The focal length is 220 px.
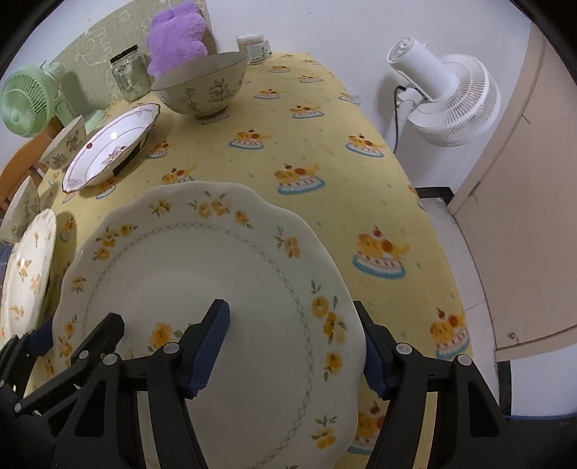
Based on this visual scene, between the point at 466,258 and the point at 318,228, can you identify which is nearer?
the point at 318,228

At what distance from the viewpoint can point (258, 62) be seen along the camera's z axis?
1.121ft

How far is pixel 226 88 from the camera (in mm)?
194

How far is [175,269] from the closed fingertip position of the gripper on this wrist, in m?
0.08

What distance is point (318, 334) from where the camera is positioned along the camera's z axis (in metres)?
0.10

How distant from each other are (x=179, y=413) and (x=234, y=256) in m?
0.10

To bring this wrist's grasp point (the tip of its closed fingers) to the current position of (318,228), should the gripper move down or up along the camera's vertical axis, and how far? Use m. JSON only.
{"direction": "up", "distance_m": 0.049}

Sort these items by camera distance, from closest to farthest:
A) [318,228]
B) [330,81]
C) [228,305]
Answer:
[228,305]
[318,228]
[330,81]

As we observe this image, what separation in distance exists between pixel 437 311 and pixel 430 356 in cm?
3.0

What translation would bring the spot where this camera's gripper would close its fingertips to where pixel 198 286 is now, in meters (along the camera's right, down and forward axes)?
(-0.056, -0.012, 0.000)

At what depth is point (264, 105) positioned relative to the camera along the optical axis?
24.0 centimetres

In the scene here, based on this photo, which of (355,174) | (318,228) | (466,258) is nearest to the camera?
(318,228)

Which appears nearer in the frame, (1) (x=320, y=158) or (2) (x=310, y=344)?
(2) (x=310, y=344)

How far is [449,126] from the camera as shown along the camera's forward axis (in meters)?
0.32

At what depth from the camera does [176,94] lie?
173 millimetres

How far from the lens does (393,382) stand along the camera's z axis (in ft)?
0.20

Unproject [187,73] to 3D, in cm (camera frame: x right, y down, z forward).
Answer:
(-13.9, -24.4, 21.7)

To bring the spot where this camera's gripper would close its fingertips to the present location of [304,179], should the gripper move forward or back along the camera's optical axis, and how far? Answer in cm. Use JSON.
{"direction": "forward", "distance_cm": 4.5}

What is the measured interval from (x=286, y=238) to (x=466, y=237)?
4.055ft

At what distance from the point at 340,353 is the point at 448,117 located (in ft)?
1.67

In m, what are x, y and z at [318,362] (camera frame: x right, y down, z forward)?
(0.015, 0.054, 0.094)

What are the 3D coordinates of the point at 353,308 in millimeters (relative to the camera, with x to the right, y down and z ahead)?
(29, 27, 92)

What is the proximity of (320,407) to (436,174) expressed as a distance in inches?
45.32

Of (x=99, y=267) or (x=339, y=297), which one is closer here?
(x=339, y=297)

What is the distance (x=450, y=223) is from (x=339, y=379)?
4.093 feet

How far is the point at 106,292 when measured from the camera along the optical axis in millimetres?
124

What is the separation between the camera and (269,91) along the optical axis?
26.3 centimetres
